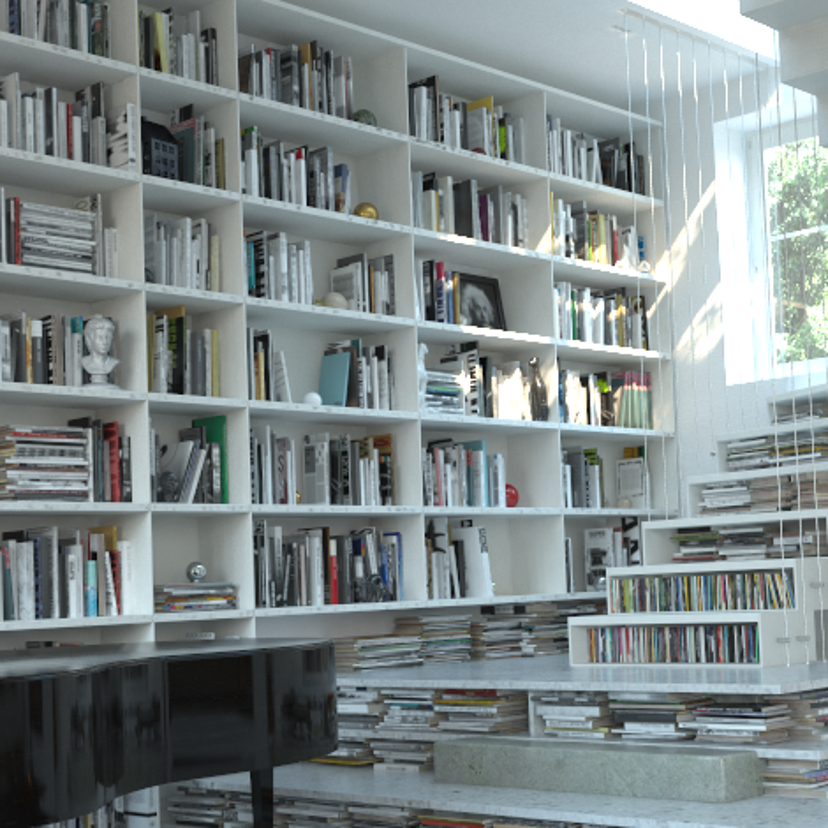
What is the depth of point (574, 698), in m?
4.908
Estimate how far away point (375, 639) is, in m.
6.128
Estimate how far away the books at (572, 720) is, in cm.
491.7
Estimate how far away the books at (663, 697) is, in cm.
471.3
